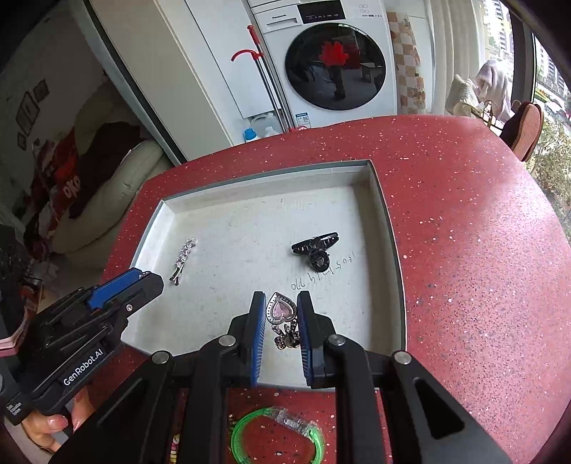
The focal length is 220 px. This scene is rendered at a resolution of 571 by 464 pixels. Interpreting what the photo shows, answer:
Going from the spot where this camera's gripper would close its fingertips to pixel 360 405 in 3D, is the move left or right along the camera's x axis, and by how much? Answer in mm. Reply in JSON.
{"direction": "right", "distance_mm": 21}

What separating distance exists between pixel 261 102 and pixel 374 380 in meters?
1.251

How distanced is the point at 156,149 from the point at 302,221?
1.020 m

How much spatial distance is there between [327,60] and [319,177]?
958 mm

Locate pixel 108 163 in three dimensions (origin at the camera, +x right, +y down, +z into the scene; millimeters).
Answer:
(-895, -421, 831)

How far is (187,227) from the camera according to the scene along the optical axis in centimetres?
28.9

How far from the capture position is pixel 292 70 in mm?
812

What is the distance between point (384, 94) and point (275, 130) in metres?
0.640

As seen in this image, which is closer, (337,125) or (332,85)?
(337,125)

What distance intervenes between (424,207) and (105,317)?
0.964 feet

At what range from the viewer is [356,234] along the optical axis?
0.202 meters

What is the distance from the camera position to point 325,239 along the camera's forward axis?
191 millimetres

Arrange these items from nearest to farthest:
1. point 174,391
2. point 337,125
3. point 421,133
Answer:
point 174,391 → point 421,133 → point 337,125

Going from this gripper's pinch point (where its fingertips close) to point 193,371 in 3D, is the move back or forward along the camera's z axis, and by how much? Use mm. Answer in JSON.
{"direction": "back", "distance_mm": 70}

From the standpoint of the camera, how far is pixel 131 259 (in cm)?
30.5

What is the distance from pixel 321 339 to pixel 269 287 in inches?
4.95

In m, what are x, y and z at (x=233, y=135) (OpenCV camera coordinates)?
(-0.217, -0.511, 0.927)

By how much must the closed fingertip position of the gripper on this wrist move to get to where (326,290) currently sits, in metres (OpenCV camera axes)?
(0.039, 0.003, 0.053)

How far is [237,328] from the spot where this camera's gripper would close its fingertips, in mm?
46

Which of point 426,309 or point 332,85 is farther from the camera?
point 332,85

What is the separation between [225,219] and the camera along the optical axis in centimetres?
26.9

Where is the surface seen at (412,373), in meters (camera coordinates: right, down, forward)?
(0.043, 0.042, 0.053)

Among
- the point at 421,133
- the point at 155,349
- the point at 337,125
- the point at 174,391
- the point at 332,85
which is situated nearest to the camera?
the point at 174,391

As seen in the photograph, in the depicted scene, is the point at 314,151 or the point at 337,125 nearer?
the point at 314,151

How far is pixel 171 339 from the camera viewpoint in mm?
200

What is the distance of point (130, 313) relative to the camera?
122 millimetres

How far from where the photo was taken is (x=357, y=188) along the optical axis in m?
0.233
